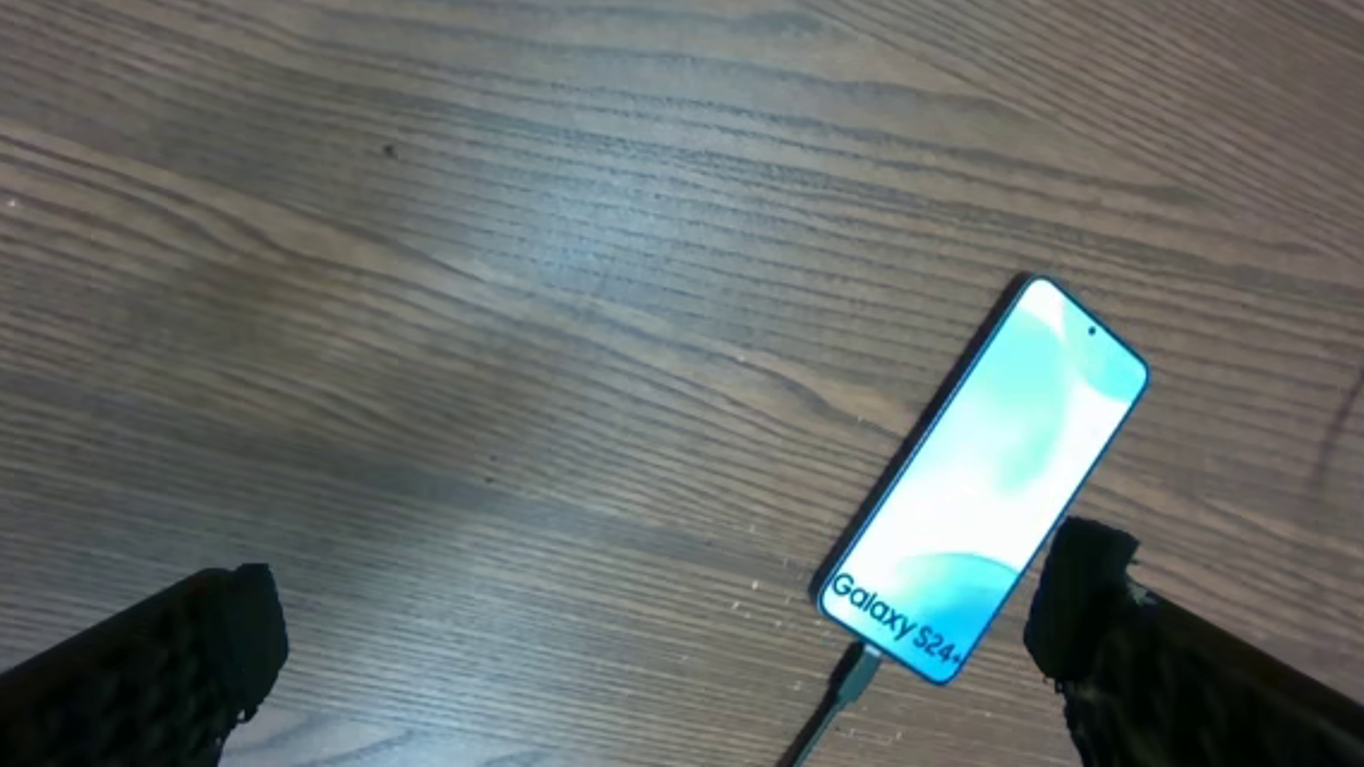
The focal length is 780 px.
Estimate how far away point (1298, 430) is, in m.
0.351
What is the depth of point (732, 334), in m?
0.280
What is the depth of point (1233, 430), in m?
0.342
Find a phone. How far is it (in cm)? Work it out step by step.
Position in the image: (1008, 442)
Edges: (874, 644), (1092, 314)
Span in pixels = √((1092 − 874)² + (644 − 314)²) = 396 px
Real span ≈ 15.5 cm
Depth = focal length × real span / span in pixels = 780 × 15.5 / 396 = 30.5 cm
